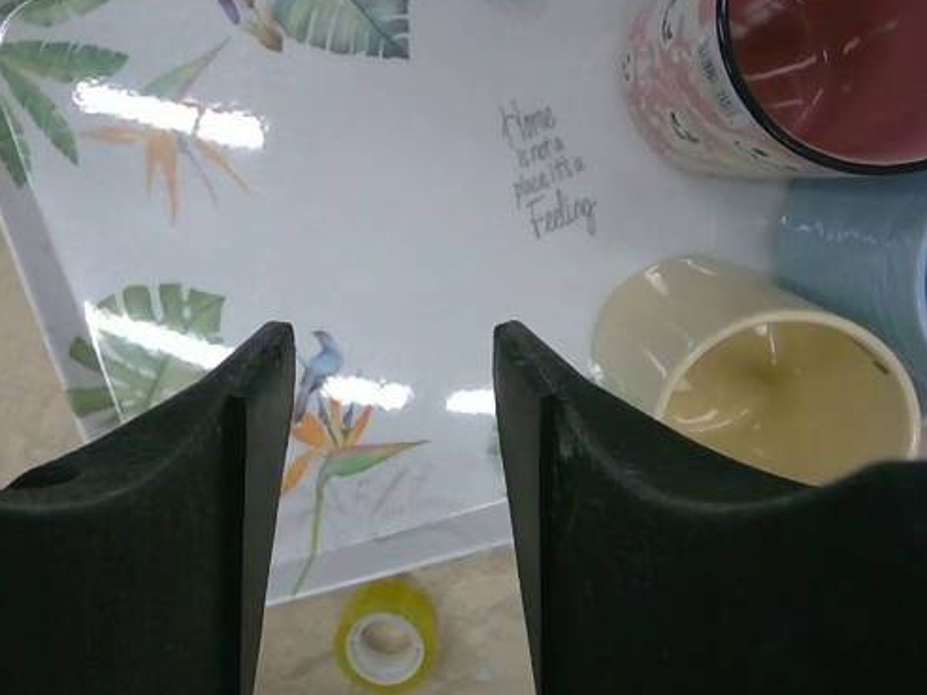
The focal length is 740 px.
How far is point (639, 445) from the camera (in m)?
0.084
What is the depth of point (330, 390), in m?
0.334
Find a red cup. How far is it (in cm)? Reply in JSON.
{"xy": [828, 49], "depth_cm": 28.0}
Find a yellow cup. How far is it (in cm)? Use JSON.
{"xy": [765, 377], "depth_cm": 29.8}
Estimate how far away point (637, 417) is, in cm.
9.5
